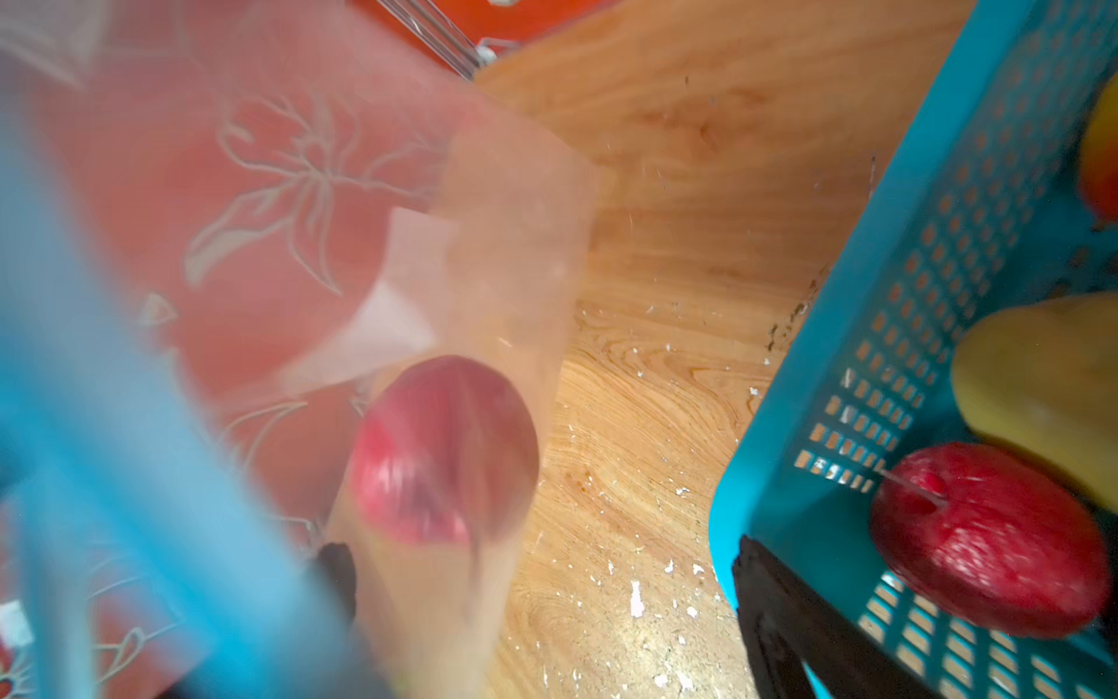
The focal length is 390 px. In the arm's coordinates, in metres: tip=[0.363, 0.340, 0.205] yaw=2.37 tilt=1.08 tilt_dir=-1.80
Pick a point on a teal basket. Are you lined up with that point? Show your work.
Teal basket: pixel (972, 239)
Where the gripper would land if lowered straight down: (771, 528)
Gap right in the picture ≈ 0.107 m
Gap up in the picture ≈ 0.100 m
Picture right, in the arm's axes = (cos(yaw), sin(yaw)) = (cos(2.37), sin(2.37)) = (-0.717, 0.697)
Picture up, in the arm's axes = (-sin(yaw), cos(yaw)) = (-0.697, -0.717)
Move = gap right × picture right + gap up × picture up = 0.107 × (-0.717, 0.697) + 0.100 × (-0.697, -0.717) = (-0.146, 0.003) m
Goal = tip + move = (0.363, 0.340) + (-0.146, 0.003) = (0.217, 0.343) m
Distance to move = √((-0.146)² + 0.003²) = 0.146 m
Lined up (within 0.02 m)? 0.146 ≥ 0.02, so no
